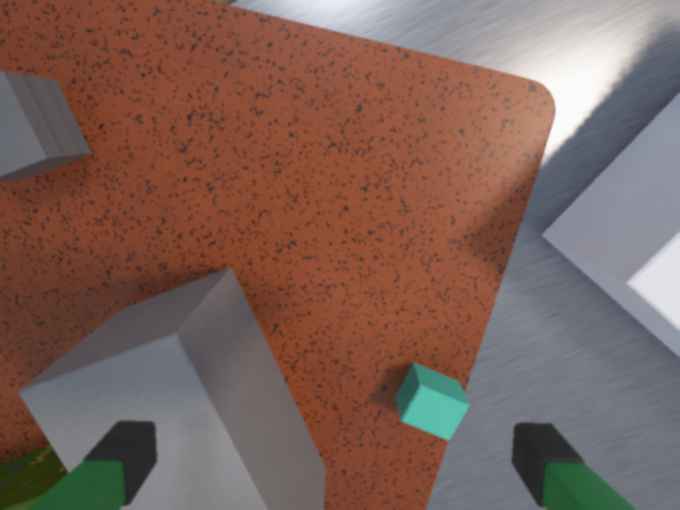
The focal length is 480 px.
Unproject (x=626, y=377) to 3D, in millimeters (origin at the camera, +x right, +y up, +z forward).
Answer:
(137, -59, 230)

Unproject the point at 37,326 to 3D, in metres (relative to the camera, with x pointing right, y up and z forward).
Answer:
(-0.143, -0.034, 0.228)

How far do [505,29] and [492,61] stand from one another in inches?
0.50

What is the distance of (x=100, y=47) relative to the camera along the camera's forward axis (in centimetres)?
19.5

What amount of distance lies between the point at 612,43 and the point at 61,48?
0.222 m

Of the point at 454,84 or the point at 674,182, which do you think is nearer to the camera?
the point at 674,182

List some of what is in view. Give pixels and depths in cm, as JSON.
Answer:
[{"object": "block", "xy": [432, 401], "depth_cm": 20.9}, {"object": "box", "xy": [193, 399], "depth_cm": 15.3}]

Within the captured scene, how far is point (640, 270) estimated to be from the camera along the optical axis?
0.478 ft

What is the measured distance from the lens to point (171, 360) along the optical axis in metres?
0.149

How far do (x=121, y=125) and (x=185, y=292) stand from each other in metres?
0.076

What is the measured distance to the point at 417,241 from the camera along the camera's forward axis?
214 millimetres

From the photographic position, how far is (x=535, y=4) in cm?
18.9

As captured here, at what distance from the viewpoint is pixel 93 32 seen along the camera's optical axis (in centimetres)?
19.4

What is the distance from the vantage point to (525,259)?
216mm

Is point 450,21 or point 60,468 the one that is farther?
point 60,468

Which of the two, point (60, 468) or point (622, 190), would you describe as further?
point (60, 468)

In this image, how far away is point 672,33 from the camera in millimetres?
191

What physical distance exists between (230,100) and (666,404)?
248 mm
